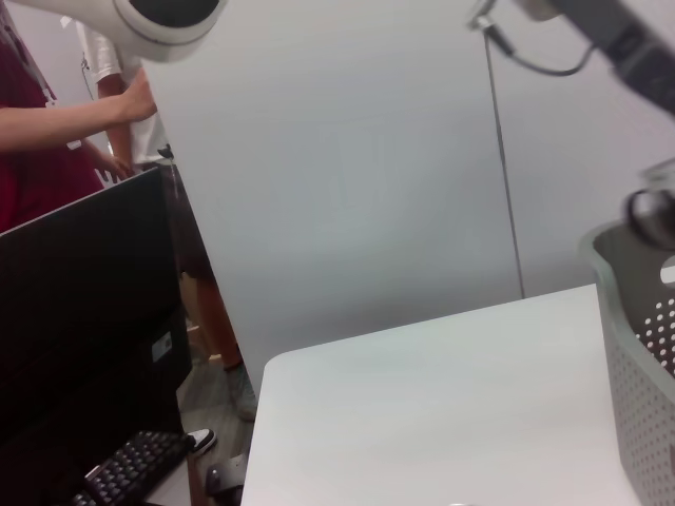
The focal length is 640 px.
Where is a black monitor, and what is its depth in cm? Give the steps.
Pixel: (95, 353)
Edge pixels: (95, 194), (95, 464)
Size in the image = 464 - 194 = 270 px
Actual size ≈ 36.9 cm
Distance = focal length · actual size / size in the image = 640 · 36.9 / 270 = 87.5 cm
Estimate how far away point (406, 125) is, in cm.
75.5
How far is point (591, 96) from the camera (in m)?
0.735
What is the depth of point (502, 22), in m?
0.708
